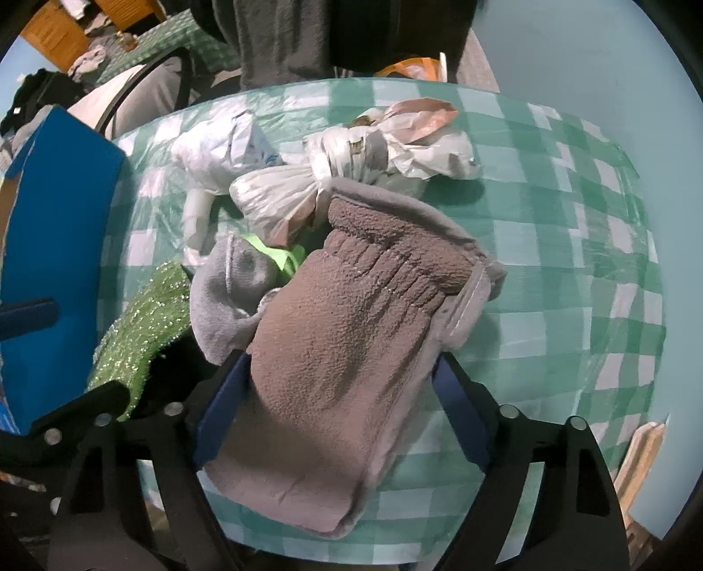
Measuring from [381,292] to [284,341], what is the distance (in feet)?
0.13

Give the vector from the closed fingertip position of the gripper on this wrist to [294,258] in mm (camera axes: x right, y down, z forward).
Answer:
(-26, -51, 17)

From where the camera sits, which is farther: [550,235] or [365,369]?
[550,235]

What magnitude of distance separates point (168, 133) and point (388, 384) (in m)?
0.27

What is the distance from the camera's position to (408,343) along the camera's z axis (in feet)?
0.32

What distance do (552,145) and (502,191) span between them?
0.08m

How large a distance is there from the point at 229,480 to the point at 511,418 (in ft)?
0.44

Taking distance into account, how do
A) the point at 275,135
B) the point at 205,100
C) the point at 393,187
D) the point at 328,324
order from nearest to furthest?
the point at 328,324 → the point at 393,187 → the point at 275,135 → the point at 205,100

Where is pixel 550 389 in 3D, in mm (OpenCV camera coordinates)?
(142, 71, 132)

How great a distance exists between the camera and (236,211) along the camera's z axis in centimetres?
16.9

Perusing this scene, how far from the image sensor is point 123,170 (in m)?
0.19

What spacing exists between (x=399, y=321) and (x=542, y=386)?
0.13 m

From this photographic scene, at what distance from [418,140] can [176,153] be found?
0.16 m

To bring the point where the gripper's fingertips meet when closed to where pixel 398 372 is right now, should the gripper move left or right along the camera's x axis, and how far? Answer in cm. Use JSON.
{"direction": "right", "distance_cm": 2.2}

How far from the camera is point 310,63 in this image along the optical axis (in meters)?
0.34

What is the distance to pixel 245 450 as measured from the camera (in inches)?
4.08

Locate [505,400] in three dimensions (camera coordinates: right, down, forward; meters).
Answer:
(0.105, 0.073, 0.137)

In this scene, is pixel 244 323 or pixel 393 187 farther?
pixel 393 187

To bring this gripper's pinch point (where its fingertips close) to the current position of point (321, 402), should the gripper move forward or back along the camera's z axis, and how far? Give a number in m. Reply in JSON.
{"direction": "back", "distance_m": 0.029}

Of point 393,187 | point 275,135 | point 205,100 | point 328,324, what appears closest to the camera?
point 328,324

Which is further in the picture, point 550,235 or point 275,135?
point 275,135

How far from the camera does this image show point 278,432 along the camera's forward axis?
0.10 m

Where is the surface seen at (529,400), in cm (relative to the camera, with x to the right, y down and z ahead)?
(12.4, 7.6, 13.4)

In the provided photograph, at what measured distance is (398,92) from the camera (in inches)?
6.60

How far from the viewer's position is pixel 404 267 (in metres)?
0.10

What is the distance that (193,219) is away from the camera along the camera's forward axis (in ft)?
0.51

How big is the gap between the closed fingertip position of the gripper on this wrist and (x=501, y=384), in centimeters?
10.3
